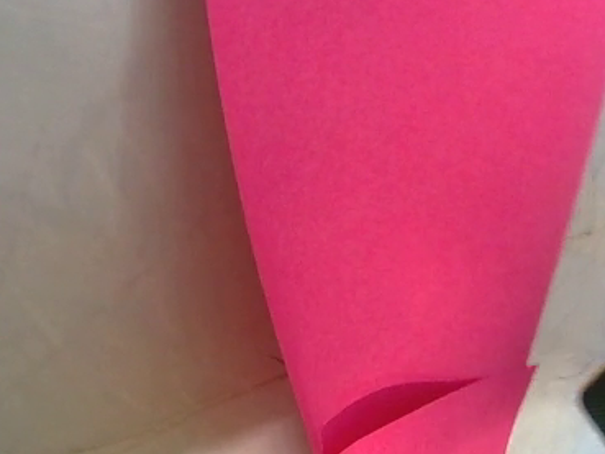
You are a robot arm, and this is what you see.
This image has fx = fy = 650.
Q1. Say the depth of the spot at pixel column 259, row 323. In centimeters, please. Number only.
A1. 9.6

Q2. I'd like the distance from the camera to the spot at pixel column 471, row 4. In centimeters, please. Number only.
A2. 10.4

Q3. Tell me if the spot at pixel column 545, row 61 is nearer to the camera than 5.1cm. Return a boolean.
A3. False

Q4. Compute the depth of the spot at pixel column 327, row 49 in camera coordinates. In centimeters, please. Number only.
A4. 8.9

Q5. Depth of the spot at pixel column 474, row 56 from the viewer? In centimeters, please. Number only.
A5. 10.9

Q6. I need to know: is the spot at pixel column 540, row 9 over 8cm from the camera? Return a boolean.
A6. True

